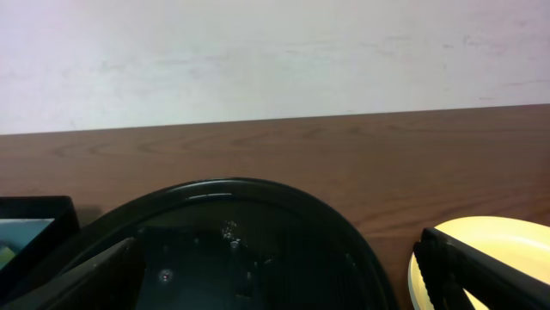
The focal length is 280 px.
- How far is it, along the gripper's heading, from the fingertips to the yellow plate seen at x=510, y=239 (cm)? Tell me briefly.
- Still 14.1 cm.
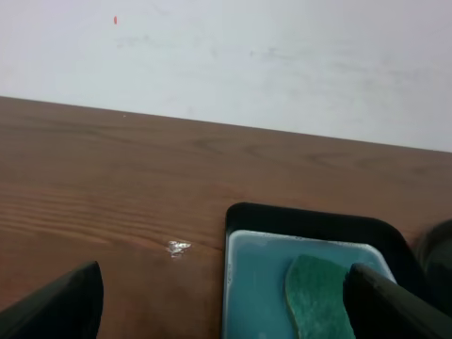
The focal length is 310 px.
- How far is it, along the gripper's heading, from the fingertips to the green sponge (cm)? Tell me briefly.
- Still 13.0 cm.
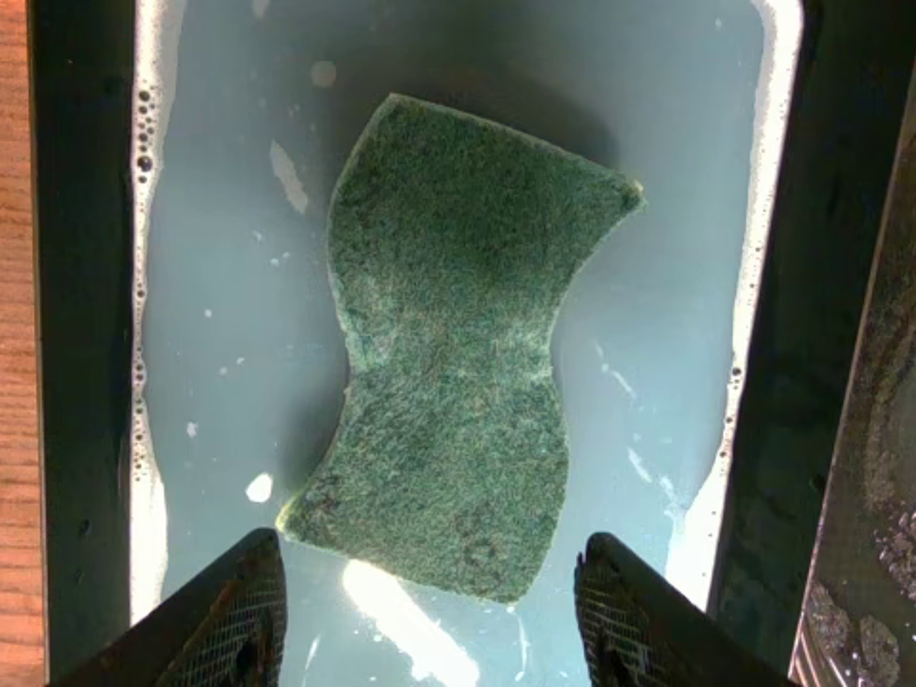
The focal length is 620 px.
- How far is it, along the gripper's heading, from the fingertips to the green sponge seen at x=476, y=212 (cm)? Tell me briefly.
- Still 7.2 cm.
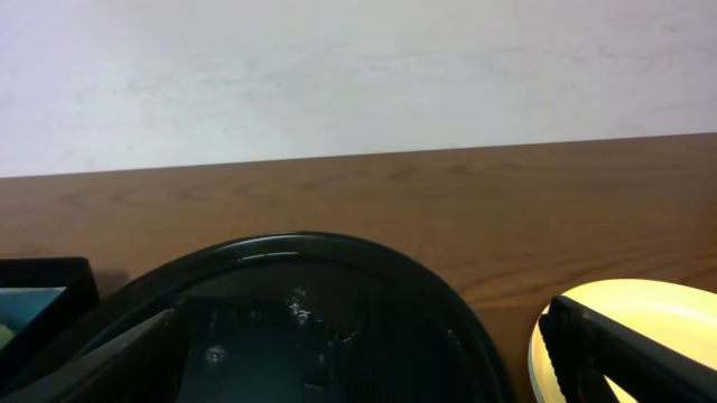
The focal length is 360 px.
- How far is it, along the gripper's heading, from the fingertips to the yellow plate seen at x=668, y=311 (cm)? Tell me briefly.
- Still 14.1 cm.
